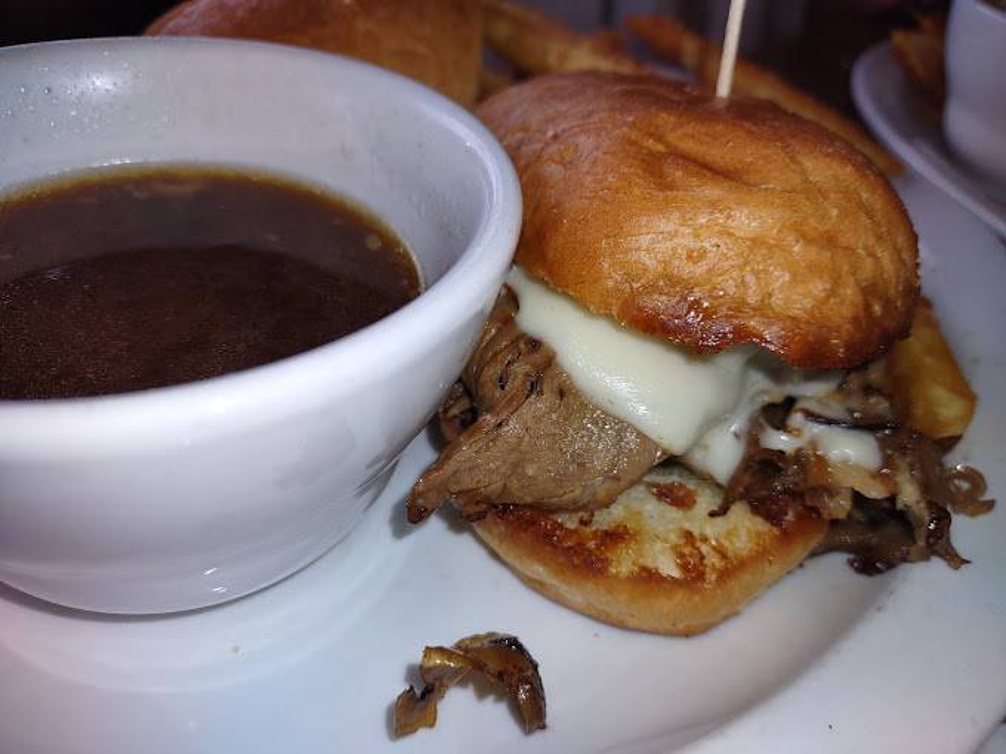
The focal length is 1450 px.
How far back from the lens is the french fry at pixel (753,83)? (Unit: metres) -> 0.381 metres
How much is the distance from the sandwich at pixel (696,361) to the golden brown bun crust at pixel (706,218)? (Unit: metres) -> 0.028 metres
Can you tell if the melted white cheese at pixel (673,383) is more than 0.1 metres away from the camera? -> Yes
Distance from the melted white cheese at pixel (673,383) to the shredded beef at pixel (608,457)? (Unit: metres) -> 0.018 metres
